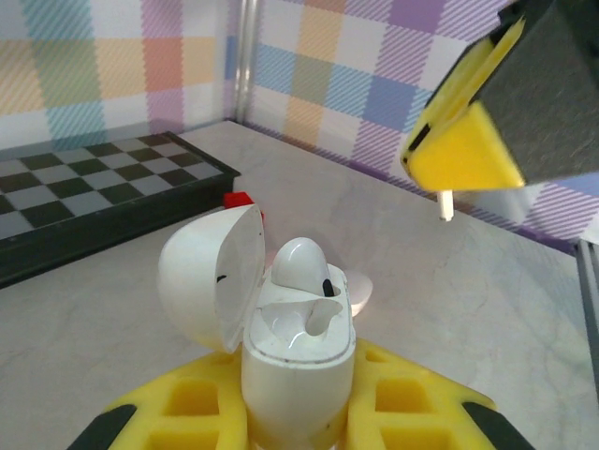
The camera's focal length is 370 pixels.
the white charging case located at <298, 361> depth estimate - 6 cm
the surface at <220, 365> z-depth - 7 cm
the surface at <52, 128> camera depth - 53 cm
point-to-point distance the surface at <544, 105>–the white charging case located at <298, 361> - 12 cm
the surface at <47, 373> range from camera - 28 cm
